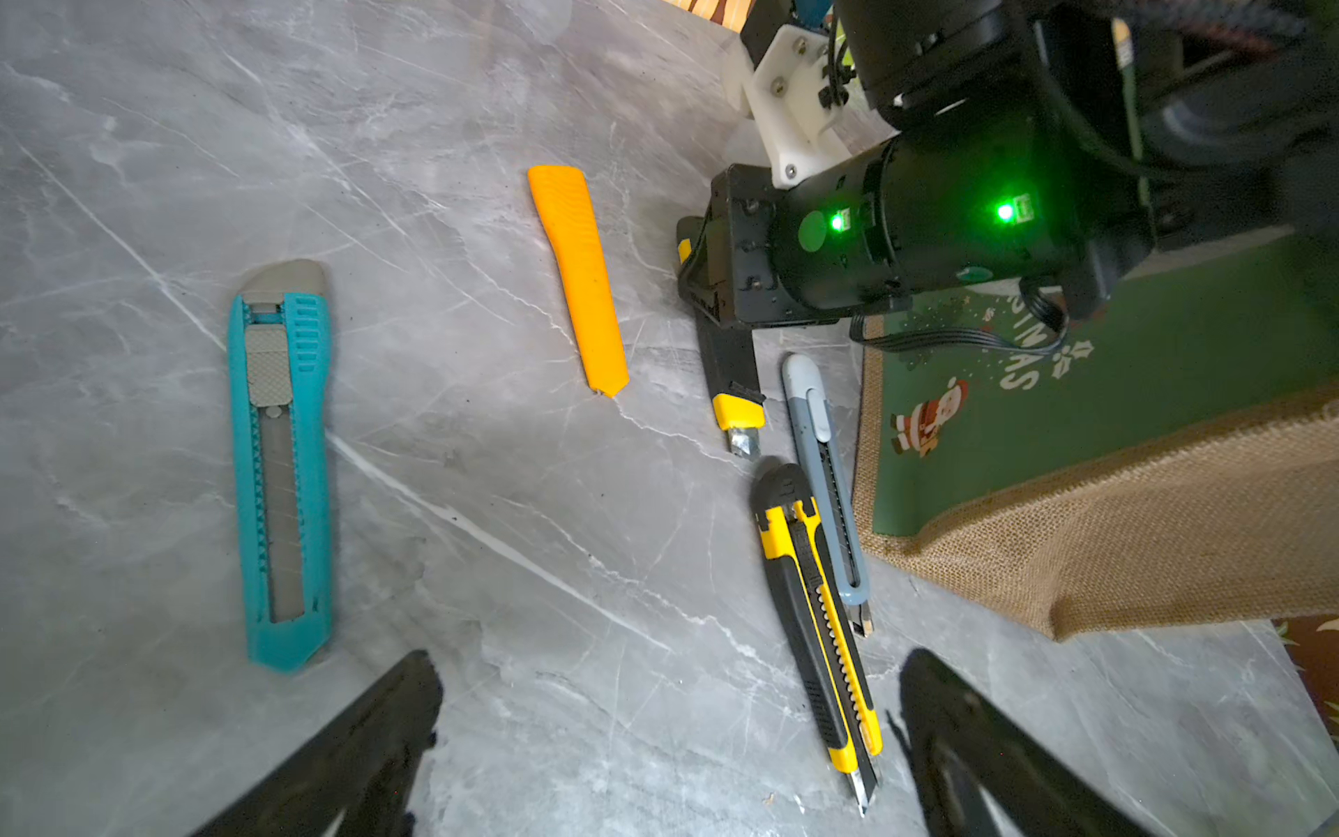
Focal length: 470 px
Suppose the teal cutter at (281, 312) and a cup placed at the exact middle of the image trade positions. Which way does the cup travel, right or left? Left
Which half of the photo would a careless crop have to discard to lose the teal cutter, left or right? Left
